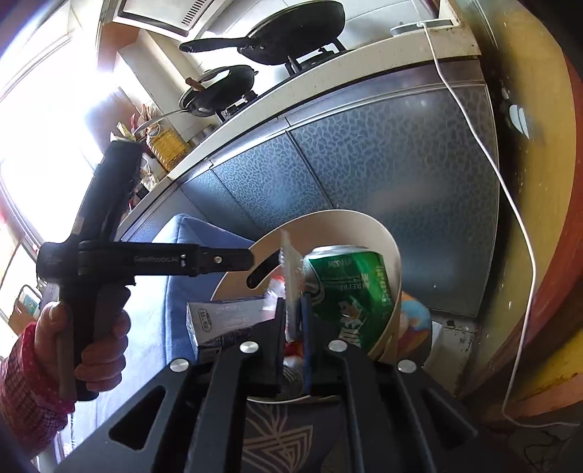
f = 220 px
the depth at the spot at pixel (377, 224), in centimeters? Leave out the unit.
19.3
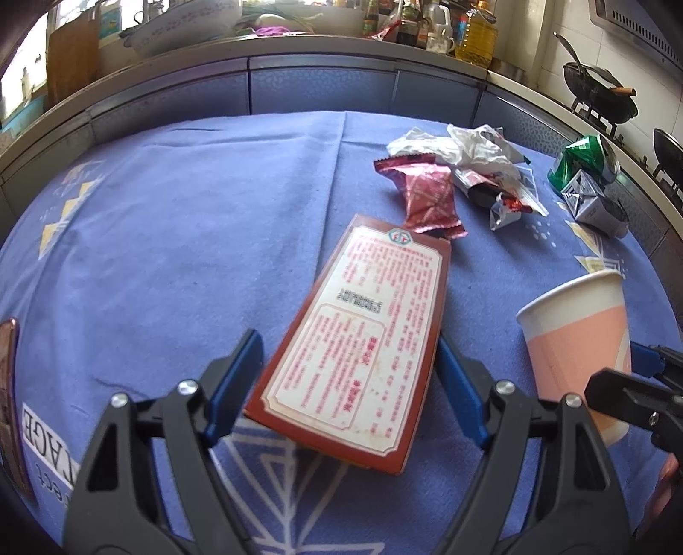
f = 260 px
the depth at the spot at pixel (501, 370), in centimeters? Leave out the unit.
12.2
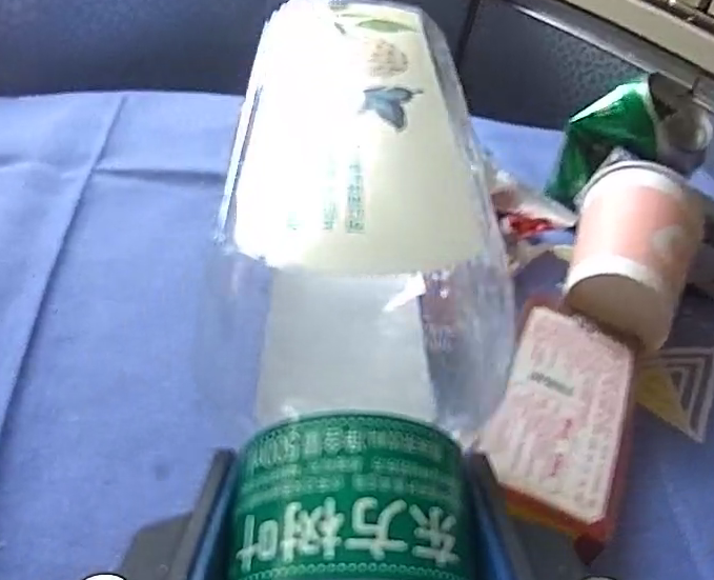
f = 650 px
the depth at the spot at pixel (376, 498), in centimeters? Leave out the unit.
9.3
